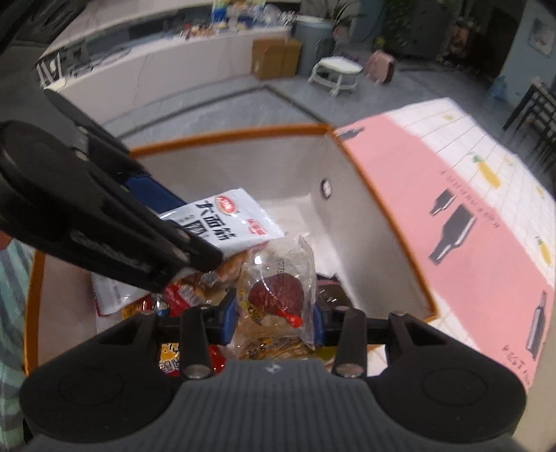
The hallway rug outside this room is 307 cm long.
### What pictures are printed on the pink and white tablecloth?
Cutlery shapes

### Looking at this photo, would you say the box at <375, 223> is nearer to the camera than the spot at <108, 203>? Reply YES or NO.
NO

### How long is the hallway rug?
307 cm

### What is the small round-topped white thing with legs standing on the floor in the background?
Stool

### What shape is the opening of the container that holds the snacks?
Rectangular

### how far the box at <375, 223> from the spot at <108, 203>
20 cm

